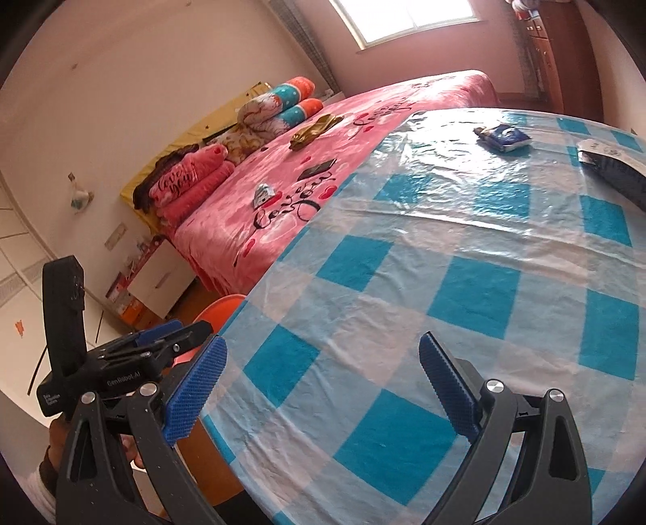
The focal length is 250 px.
What's the camera's distance to point (x=406, y=396), in meters?
Answer:
The camera is 0.13 metres from point (x=406, y=396).
i need the depth for point (x=323, y=65)
(Unit: meters)
Answer:
It's about 2.31 metres away.
For this image, determine the depth of point (x=267, y=410). (Unit: meters)
Answer:
0.16 metres or so.
Depth-wise, which is further back, point (x=236, y=96) or point (x=418, y=260)?
Answer:
Farther: point (x=236, y=96)
Can you tell how far point (x=151, y=290) is from the camera, in meters?
Answer:
Point (x=151, y=290) sits about 1.56 metres away.
What distance is point (x=243, y=163) from the camera at, in meters?
Answer:
It's roughly 1.72 metres from the lens.
